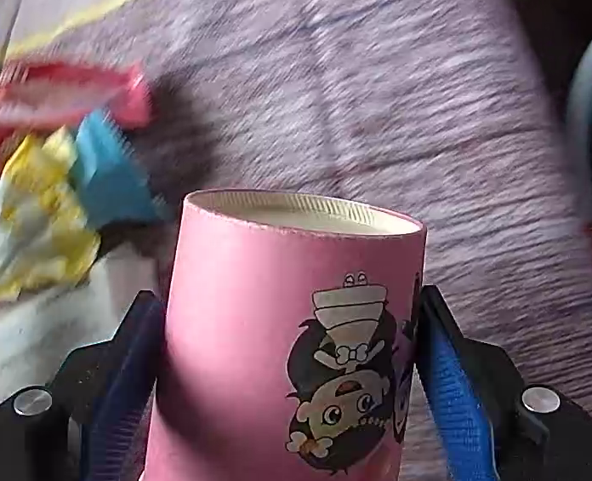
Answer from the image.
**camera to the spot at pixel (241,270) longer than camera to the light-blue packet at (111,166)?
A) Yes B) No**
B

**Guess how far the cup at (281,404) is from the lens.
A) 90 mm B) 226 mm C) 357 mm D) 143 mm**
A

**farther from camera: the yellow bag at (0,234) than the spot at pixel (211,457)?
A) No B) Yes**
B

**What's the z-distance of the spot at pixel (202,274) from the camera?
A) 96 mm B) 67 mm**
A

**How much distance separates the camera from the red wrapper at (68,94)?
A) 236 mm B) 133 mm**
A

